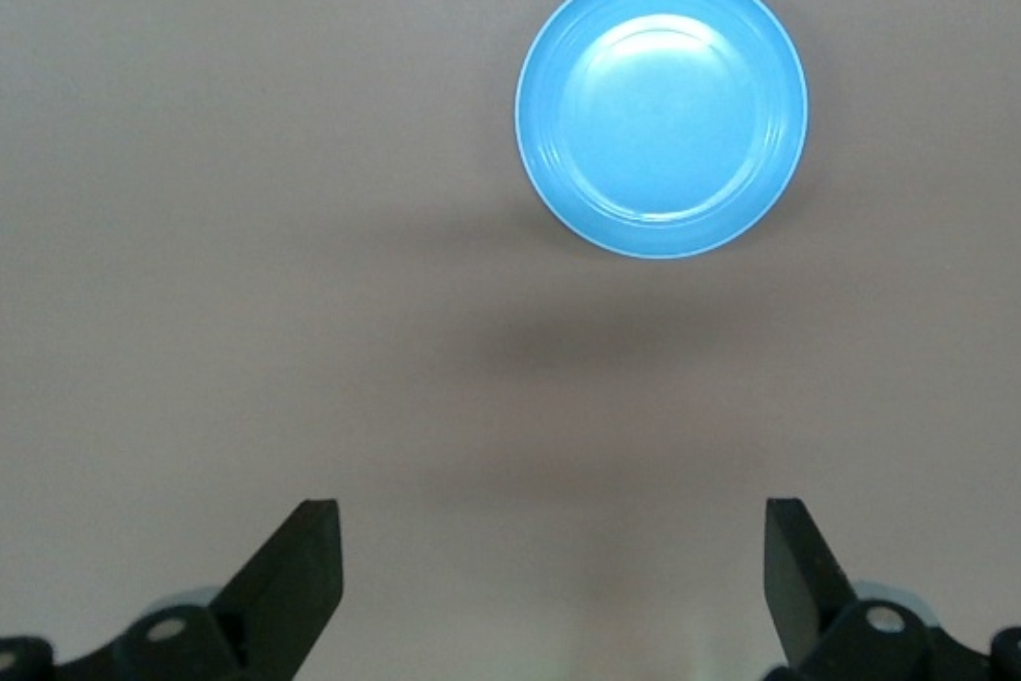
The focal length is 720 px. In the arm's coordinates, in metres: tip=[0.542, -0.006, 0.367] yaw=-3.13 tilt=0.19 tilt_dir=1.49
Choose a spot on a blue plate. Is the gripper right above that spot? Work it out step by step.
Blue plate: at (662, 108)
Spot straight below the gripper: (593, 191)
Gap right in the image ~ 0.050 m
Gap up in the image ~ 0.056 m
Image right, in the arm's axes = (cos(yaw), sin(yaw)) = (cos(-3.13), sin(-3.13)) = (-1.000, -0.012)
Image up, in the arm's axes = (-sin(yaw), cos(yaw)) = (0.012, -1.000)
Move = gap right * image right + gap up * image up = 0.050 * (-1.000, -0.012) + 0.056 * (0.012, -1.000) = (-0.049, -0.057) m
Goal = tip + move = (0.542, -0.006) + (-0.049, -0.057) = (0.493, -0.063) m
Distance to move = sqrt((-0.049)**2 + (-0.057)**2) = 0.075 m
Lined up (within 0.02 m)? 0.075 >= 0.02, so no
